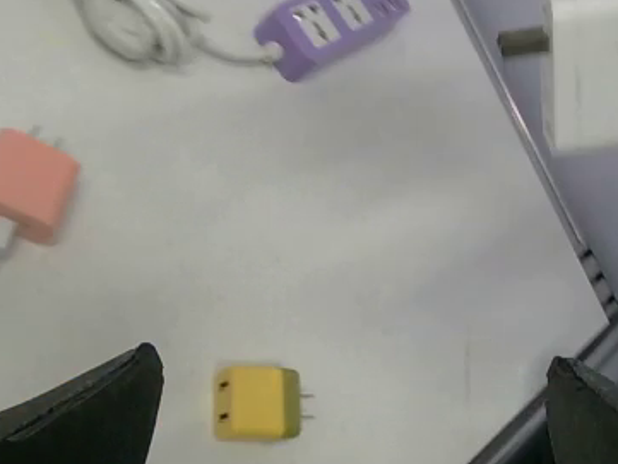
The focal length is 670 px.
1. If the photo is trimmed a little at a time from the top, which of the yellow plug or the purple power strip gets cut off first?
The purple power strip.
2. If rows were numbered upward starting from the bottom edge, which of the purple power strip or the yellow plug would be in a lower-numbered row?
The yellow plug.
